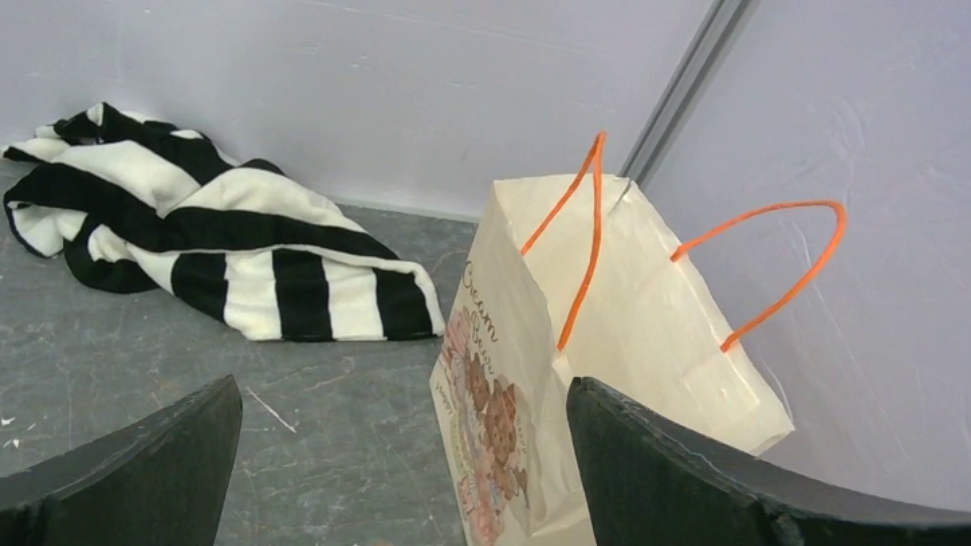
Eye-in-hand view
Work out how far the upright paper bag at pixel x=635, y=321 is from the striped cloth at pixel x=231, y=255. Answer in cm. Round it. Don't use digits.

Forty-four centimetres

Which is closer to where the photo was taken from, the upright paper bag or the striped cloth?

The upright paper bag

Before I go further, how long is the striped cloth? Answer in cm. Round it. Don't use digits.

Forty-six centimetres

